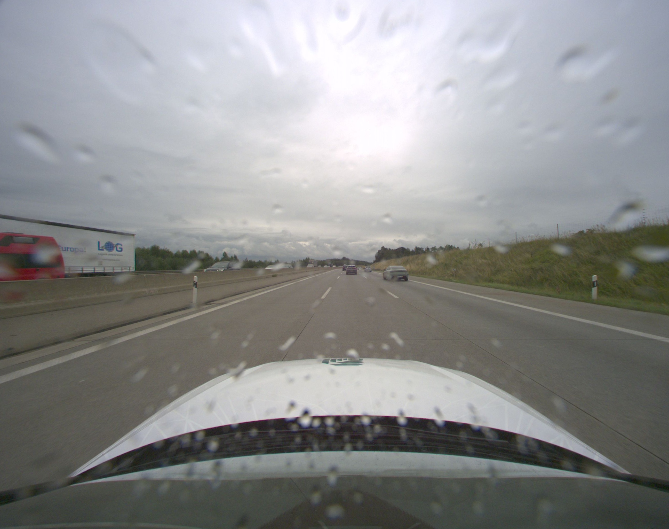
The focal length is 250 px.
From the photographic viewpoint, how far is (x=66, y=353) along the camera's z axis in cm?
454

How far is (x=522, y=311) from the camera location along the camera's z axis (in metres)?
7.83

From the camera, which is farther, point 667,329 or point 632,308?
point 632,308

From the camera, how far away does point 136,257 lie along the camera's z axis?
842 inches

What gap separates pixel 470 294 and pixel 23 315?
51.9 feet

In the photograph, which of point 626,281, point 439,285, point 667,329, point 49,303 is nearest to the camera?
point 667,329

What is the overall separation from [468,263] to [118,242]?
34697mm

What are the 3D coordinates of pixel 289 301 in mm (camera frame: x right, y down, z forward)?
(-2160, 1624, 10850)

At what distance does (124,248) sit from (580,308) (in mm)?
28136

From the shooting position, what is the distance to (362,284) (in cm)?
1988

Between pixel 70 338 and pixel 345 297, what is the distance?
8.78 m

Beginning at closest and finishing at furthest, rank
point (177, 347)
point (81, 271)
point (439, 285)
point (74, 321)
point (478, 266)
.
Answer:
point (177, 347) < point (74, 321) < point (81, 271) < point (439, 285) < point (478, 266)

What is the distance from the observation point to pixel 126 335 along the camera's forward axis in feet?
18.8

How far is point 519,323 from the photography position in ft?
20.6

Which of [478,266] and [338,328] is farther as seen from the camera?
[478,266]

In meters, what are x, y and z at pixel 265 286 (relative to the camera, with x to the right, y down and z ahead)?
(-5.66, 1.74, 19.23)

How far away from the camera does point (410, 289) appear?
15.2m

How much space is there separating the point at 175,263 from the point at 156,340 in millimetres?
72034

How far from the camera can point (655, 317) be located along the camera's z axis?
264 inches

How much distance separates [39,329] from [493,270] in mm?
28147

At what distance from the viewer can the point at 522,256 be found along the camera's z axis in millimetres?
22136

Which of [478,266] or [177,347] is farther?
[478,266]

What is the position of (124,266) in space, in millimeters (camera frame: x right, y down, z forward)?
(-17297, 254, 20135)
